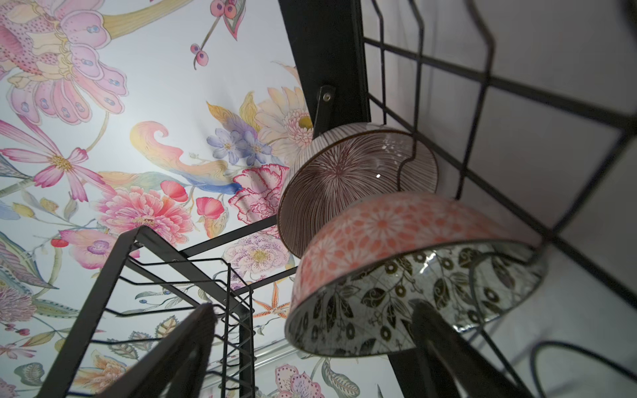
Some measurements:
How far does the camera sit from the pink ribbed bowl at 347,179 in metres? Just the number.
0.189
Tell me how to nudge the arm so it's aiming right at the pink ribbed bowl at 347,179. In metres, please.
right: 0.034 and up: 0.010
